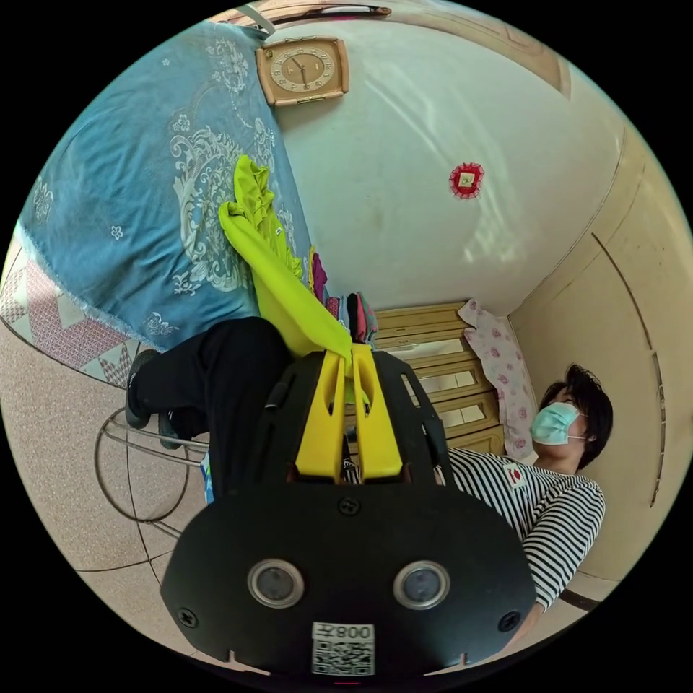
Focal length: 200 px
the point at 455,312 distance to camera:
3.52 m
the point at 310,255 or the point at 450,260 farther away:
The point at 450,260
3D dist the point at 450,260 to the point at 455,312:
1.18 m
